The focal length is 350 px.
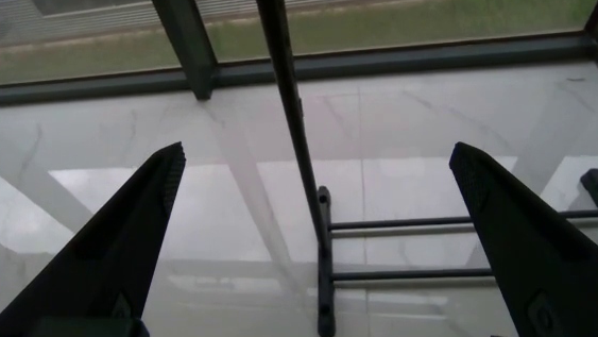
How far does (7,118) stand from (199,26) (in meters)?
1.077

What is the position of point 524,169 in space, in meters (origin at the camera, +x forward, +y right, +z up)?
(1.093, 0.696, -0.003)

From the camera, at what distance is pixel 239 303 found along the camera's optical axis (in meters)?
0.925

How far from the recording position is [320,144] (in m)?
1.257

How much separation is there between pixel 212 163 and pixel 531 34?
136.4 centimetres

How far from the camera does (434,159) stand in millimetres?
1154

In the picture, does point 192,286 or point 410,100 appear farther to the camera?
point 410,100

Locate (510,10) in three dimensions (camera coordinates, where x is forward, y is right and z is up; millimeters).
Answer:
(1336, 808, 606)

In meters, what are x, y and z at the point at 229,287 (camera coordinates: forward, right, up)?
(0.956, -0.190, -0.327)

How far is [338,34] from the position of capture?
4.620ft

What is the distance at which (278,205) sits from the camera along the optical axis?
3.627 ft

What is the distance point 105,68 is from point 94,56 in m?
0.068

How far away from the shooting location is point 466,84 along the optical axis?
53.20 inches

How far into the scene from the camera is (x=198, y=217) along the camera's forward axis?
1112 millimetres

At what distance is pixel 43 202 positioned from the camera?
1241 millimetres

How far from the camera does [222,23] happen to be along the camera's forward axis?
1.367 metres

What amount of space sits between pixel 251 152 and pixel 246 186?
15.5cm

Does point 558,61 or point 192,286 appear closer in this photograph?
point 192,286

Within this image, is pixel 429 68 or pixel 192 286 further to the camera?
pixel 429 68

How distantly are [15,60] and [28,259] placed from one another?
3.187 ft

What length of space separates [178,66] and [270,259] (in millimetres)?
1007
